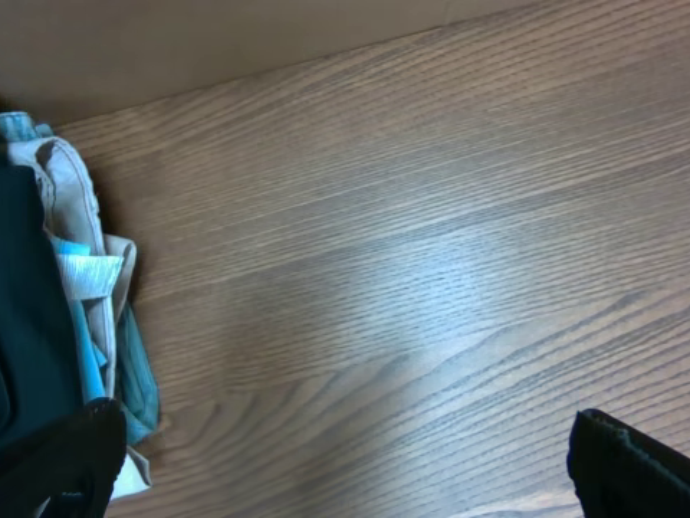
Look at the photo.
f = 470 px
Find which of point [176, 28] and point [503, 150] lies farther from the camera. Answer: Point [503, 150].
Depth estimate for point [502, 363], please. Answer: 35.0 centimetres.
How far does the camera sit from point [667, 441]? Answer: 33.6 centimetres.
Does point [396, 347] sit beyond the 67 centimetres mark from the camera? Write 1 for yes and 0 for no. Answer: 0
From the camera, how far is point [164, 271]? Answer: 37.1 centimetres.
Give an estimate of the distance between point [164, 271] and point [667, 441]. Answer: 40.1 centimetres.
Please report the distance between the lens and point [590, 297]. Answer: 35.4 centimetres.
